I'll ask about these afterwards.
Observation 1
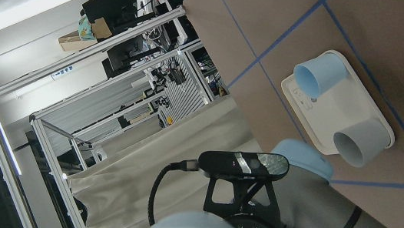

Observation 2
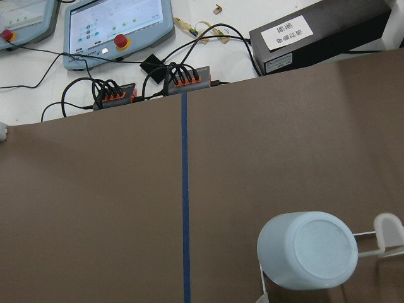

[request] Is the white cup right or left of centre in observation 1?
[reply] Right.
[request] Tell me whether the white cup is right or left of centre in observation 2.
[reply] Right.
